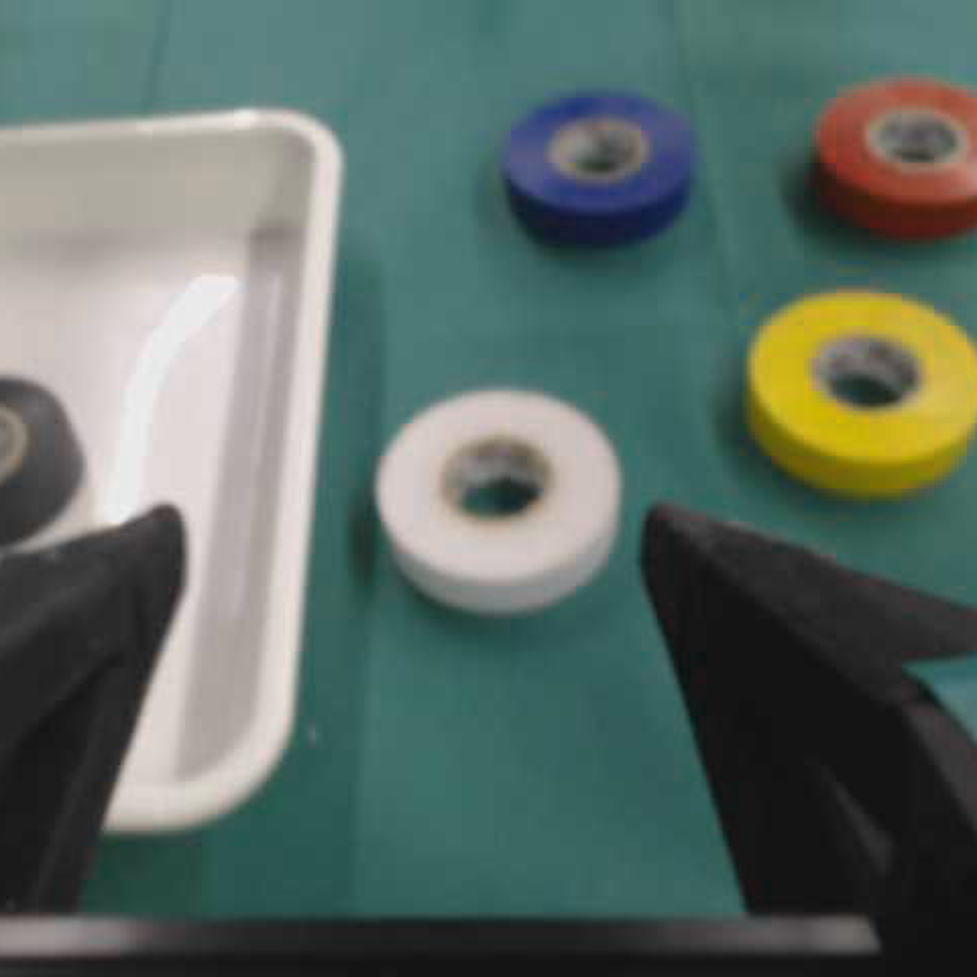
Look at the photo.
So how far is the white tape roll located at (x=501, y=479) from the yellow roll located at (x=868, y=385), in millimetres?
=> about 131 millimetres
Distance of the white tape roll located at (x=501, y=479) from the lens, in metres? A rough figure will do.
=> about 0.43 metres
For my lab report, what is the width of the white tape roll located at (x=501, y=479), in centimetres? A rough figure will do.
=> about 7 centimetres
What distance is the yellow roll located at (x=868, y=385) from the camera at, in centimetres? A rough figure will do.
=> about 44 centimetres
